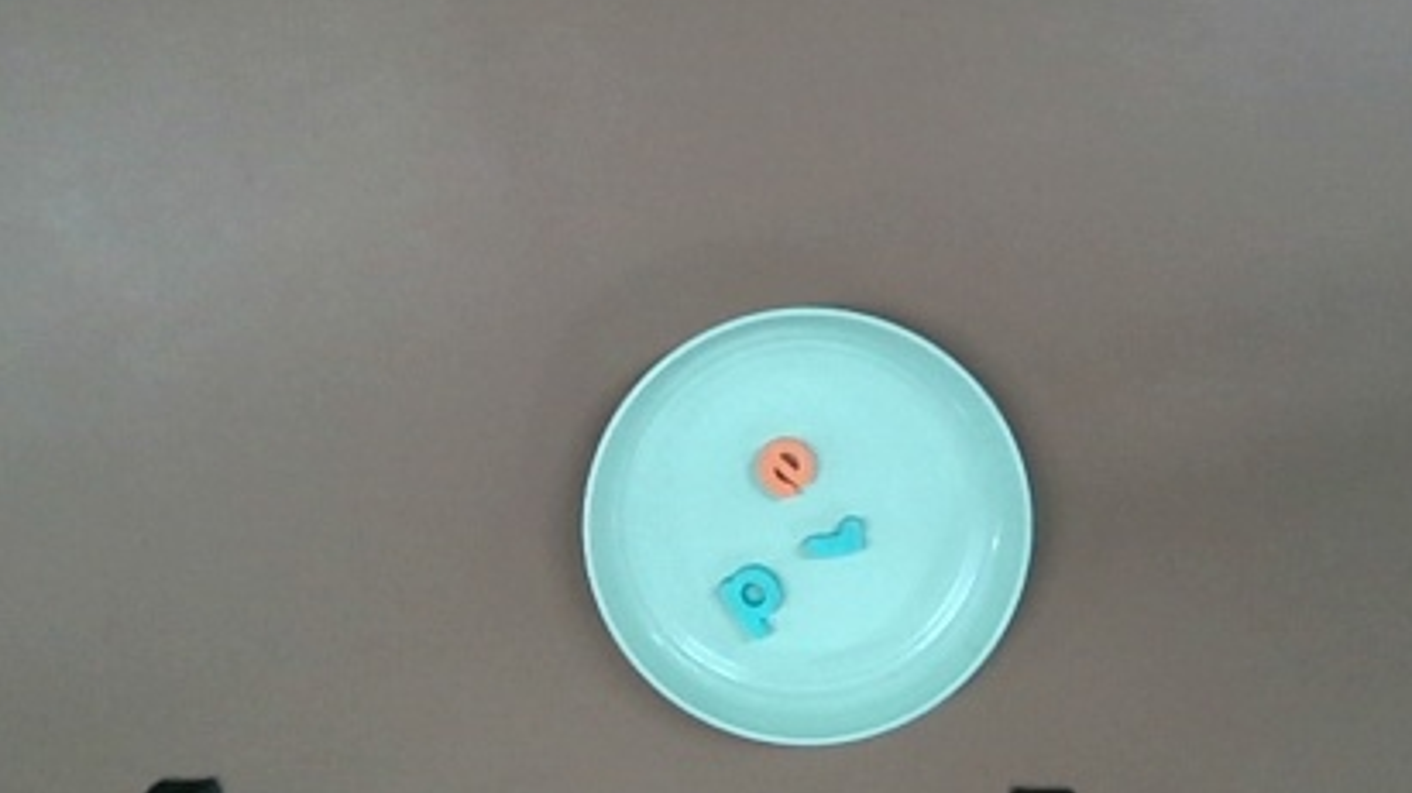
What's the round mint-green plastic plate at x=881, y=629's width?
Answer:
7.8 inches
What is the depth value of the round mint-green plastic plate at x=881, y=629?
Answer:
24.1 inches
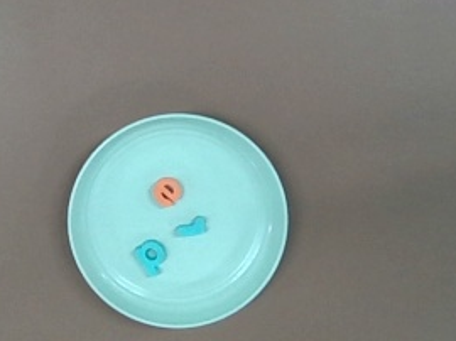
What is the depth value of the round mint-green plastic plate at x=215, y=269?
Answer:
24.2 inches
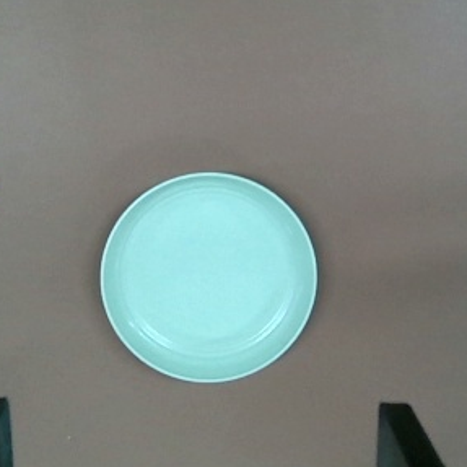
What is the depth value of the round mint-green plastic plate at x=210, y=266?
Answer:
23.5 inches
